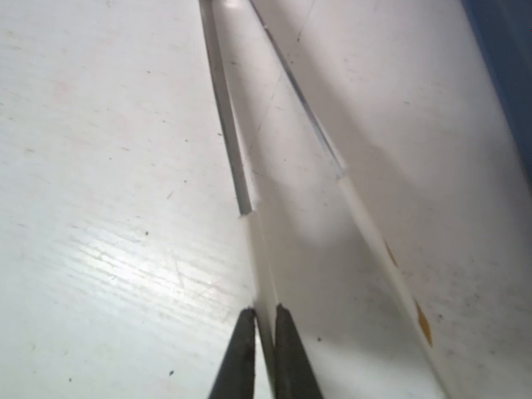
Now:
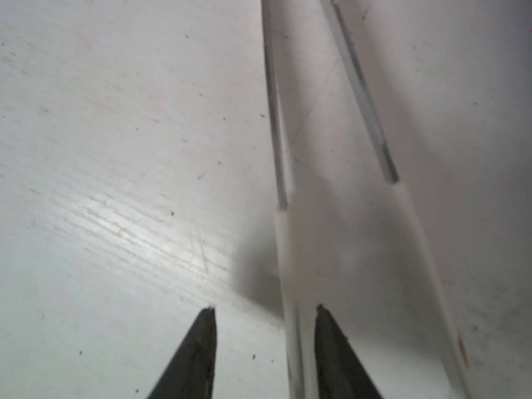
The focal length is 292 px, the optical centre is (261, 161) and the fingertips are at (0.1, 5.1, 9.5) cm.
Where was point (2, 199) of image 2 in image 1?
out of view
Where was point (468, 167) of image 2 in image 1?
[409, 160]
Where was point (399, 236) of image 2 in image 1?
[352, 230]
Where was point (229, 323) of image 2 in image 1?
[208, 335]
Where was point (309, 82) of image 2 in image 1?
[257, 100]
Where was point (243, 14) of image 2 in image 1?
[194, 48]
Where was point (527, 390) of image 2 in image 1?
[502, 375]
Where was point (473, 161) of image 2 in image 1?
[413, 155]
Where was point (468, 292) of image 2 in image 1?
[428, 281]
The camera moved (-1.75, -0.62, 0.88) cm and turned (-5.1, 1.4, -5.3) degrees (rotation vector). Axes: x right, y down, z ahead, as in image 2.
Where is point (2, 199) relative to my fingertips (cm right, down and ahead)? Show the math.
Match in image 1: out of view, so can't triangulate
Depth by eye ≈ 11.8 cm
Right of the camera = (x - centre x) * depth / focal length = (2 - 261) * 11.8 / 292 = -10.5 cm
Down from the camera = (y - centre y) * depth / focal length = (199 - 161) * 11.8 / 292 = 1.5 cm
From the fingertips = (right, down, depth) - fingertips = (-10.5, 1.5, 11.8) - (0.1, 5.1, 9.5) = (-10.6, -3.6, 2.3) cm
Between the fingers? no
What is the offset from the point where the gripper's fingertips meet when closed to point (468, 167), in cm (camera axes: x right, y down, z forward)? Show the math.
Match in image 1: (409, 160)
Lens distortion: small
Corrected for the turn = (409, 160) rotated by (5.1, -1.4, 5.3) degrees = (401, 147)
Parallax in x = 401 - 468 = -67 px
Pixels from centre = 401 - 261 = 140 px
Depth = (focal length * move right - pixels from centre * move ahead) / parallax = (292 * (-1.75) - 140 * 0.88) / (-67) = (-511 - 123.2) / (-67) = -634.2 / (-67) = 9.5 cm
Right of the camera = (x - centre x) * depth / focal length = (468 - 261) * 9.5 / 292 = 6.7 cm
Down from the camera = (y - centre y) * depth / focal length = (167 - 161) * 9.5 / 292 = 0.2 cm
From the fingertips = (right, down, depth) - fingertips = (6.7, 0.2, 9.5) - (0.1, 5.1, 9.5) = (6.6, -4.9, 0.0) cm
Between the fingers? no
